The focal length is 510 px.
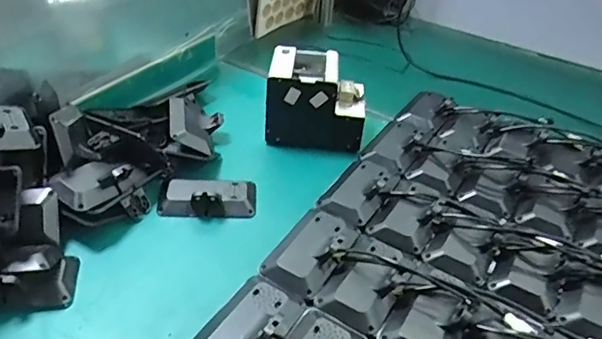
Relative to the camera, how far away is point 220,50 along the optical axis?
124.8 cm

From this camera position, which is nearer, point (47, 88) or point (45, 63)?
point (47, 88)

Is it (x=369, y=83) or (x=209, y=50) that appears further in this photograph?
(x=369, y=83)

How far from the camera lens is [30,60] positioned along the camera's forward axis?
122.1 centimetres

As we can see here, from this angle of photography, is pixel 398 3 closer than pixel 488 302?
No

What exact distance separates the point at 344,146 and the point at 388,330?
0.41 m

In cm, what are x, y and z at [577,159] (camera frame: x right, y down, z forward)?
(50.8, -1.8, 95.4)

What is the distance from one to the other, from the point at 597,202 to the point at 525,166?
0.12m

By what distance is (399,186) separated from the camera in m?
0.91

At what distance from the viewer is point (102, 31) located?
3.936ft

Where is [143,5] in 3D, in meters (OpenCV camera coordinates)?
(-0.358, -0.371, 1.149)

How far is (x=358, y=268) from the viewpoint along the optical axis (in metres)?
0.71

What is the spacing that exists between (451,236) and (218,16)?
0.75 m

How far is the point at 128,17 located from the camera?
1172 mm

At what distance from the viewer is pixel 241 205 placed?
0.82 metres

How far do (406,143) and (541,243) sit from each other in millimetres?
310

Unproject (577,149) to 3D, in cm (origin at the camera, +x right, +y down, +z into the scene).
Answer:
(50.8, -3.7, 95.8)

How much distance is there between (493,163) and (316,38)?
0.76m

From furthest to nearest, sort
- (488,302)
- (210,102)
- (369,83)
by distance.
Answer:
1. (369,83)
2. (210,102)
3. (488,302)

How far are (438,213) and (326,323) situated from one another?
0.866 ft

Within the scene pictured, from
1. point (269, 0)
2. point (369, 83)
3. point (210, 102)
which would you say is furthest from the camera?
point (369, 83)

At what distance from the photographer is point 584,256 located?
72.0 centimetres

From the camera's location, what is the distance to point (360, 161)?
36.83 inches
